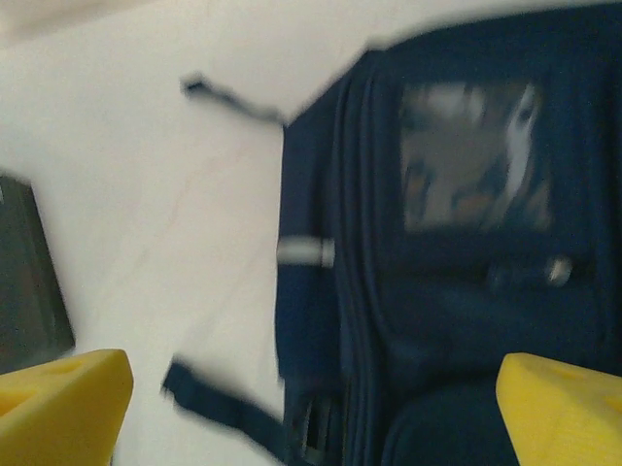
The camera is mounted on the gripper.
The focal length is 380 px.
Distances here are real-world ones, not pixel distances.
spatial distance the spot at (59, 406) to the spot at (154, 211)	0.28 m.
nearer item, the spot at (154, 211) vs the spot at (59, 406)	The spot at (59, 406).
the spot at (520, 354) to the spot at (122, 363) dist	0.09 m.
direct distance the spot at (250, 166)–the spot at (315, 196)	0.11 m.
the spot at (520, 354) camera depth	0.09 m.
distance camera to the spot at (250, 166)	0.32 m.
